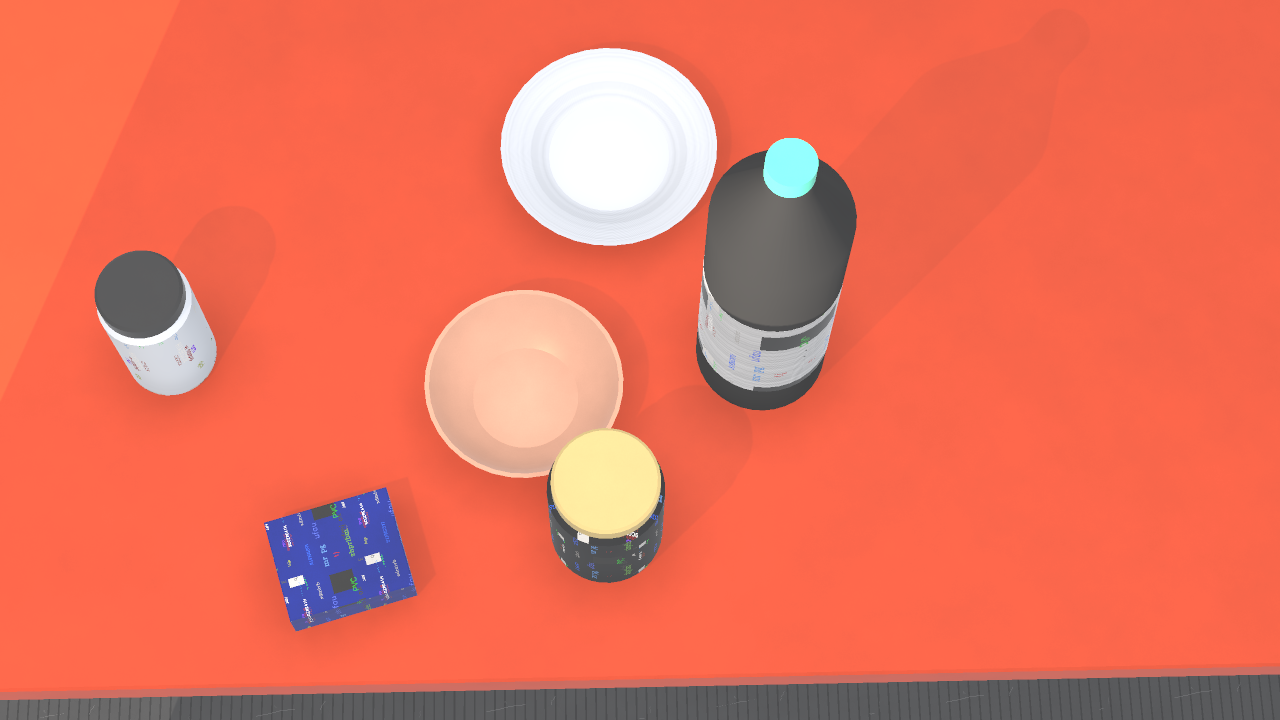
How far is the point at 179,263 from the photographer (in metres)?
1.623

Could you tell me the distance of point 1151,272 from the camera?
1.627 m

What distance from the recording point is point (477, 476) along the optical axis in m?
1.574

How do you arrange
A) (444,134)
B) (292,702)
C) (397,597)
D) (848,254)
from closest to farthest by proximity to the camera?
1. (848,254)
2. (397,597)
3. (444,134)
4. (292,702)

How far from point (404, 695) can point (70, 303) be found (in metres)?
0.811

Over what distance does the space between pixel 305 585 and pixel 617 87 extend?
419mm

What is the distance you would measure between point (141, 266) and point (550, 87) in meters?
0.330

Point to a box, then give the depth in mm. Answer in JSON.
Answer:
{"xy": [340, 559], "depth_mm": 1523}

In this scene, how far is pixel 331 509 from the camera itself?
1.534 metres

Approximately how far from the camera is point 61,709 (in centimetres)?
230.9

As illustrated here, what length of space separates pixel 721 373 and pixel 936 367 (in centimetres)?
15.7

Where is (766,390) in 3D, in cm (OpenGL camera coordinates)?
(8.4, -2.0, -155.1)

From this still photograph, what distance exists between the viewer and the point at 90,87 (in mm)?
1667

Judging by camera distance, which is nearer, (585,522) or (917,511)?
(585,522)

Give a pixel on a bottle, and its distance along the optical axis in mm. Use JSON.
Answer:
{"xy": [772, 274], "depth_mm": 1367}

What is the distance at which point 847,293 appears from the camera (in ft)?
5.315

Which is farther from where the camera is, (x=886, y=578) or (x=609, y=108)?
(x=609, y=108)

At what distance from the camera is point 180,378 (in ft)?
5.119

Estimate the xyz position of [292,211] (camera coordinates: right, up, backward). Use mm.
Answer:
(-242, 104, -1637)
